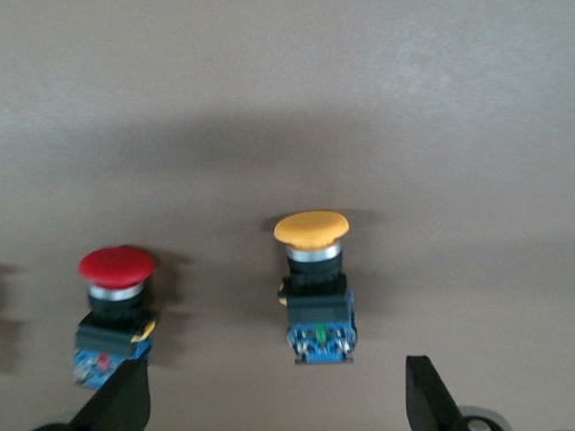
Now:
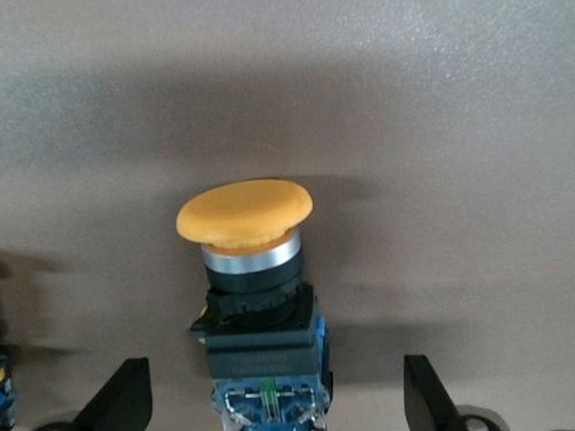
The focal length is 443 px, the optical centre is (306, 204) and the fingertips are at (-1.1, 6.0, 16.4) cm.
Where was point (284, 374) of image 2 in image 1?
[330, 321]
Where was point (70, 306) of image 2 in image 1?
[195, 285]
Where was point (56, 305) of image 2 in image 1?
[187, 284]
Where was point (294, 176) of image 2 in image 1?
[338, 209]
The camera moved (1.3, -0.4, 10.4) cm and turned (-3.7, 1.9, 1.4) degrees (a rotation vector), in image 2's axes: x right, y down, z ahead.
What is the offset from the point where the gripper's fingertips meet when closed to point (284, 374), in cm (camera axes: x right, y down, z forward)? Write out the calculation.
Same point in image 1: (330, 321)
Lens distortion: small
Corrected for the turn = (330, 321) rotated by (3.7, -1.9, -1.4) degrees = (317, 290)
Parallax in y = 290 - 374 = -84 px
Pixels from centre = 290 - 204 = 86 px
Depth = (focal length * move down - pixels from centre * move ahead) / parallax = (443 * (-0.4) - 86 * 10.4) / (-84) = (-177.2 - 894.4) / (-84) = -1071.6 / (-84) = 12.8 cm
Right of the camera = (x - centre x) * depth / focal length = (284 - 306) * 12.8 / 443 = -0.6 cm
Down from the camera = (y - centre y) * depth / focal length = (374 - 204) * 12.8 / 443 = 4.9 cm
From the fingertips = (right, down, depth) - fingertips = (-0.6, 4.9, 12.8) - (-1.1, 6.0, 16.4) = (0.5, -1.1, -3.6) cm
Is that point where the fingertips would close? maybe
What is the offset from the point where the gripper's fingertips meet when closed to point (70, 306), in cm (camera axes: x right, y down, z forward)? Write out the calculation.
Same point in image 1: (195, 285)
Lens distortion: small
Corrected for the turn = (195, 285) rotated by (3.7, -1.9, -1.4) degrees = (182, 259)
Parallax in x = 182 - 70 = 112 px
Pixels from centre = 182 - 306 = -124 px
Depth = (focal length * move right - pixels from centre * move ahead) / parallax = (443 * 1.3 - (-124) * 10.4) / 112 = (575.9 - (-1289.6)) / 112 = 1865.5 / 112 = 16.7 cm
Right of the camera = (x - centre x) * depth / focal length = (70 - 306) * 16.7 / 443 = -8.9 cm
Down from the camera = (y - centre y) * depth / focal length = (306 - 204) * 16.7 / 443 = 3.8 cm
From the fingertips = (right, down, depth) - fingertips = (-8.9, 3.8, 16.7) - (-1.1, 6.0, 16.4) = (-7.8, -2.2, 0.3) cm
Is that point where the fingertips would close? no
